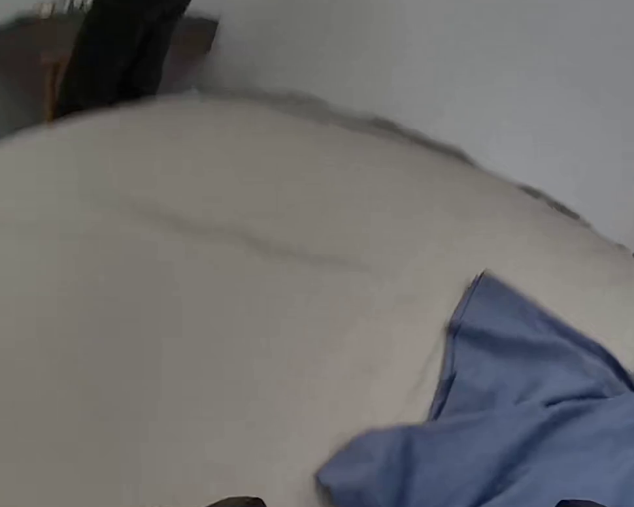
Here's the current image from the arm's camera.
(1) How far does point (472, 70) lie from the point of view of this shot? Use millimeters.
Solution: Approx. 1150 millimeters
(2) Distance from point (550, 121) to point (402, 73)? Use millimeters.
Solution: Approx. 549 millimeters
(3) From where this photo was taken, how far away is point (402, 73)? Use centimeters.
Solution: Approx. 124.0 centimeters
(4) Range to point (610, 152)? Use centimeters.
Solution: Approx. 105.3 centimeters
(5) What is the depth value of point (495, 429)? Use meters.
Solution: Approx. 0.224 meters
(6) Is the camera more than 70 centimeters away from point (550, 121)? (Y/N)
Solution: Y
